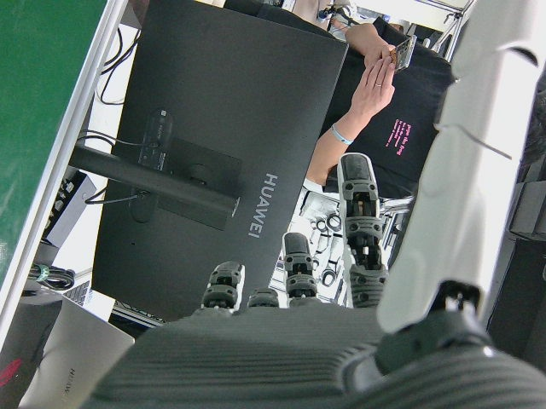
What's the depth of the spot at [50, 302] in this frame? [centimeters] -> ~71.6 centimeters
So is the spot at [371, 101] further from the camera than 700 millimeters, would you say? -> Yes
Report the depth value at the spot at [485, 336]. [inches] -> ~2.7 inches
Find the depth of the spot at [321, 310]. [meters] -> ~0.103 meters
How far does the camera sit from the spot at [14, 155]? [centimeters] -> ~20.8 centimeters
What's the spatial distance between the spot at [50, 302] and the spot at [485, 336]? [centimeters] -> ~79.9 centimeters
